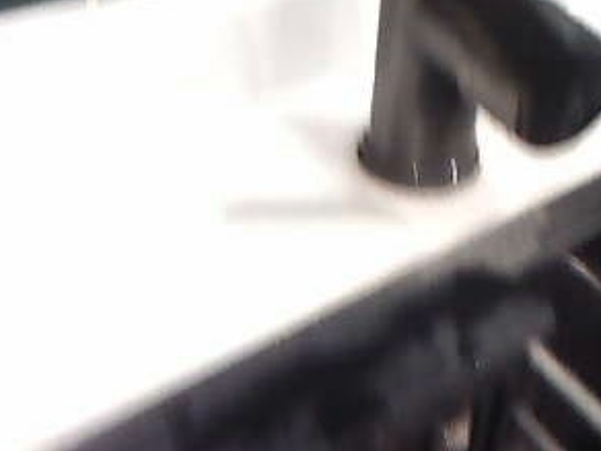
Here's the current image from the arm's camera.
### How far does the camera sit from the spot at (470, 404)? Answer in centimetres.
29.2 cm

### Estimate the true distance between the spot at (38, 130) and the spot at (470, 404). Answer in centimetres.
17.4 cm

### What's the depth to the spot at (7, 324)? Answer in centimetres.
30.0 cm

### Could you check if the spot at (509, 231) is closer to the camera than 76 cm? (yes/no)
yes

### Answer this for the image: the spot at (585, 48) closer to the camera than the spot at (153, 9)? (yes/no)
yes

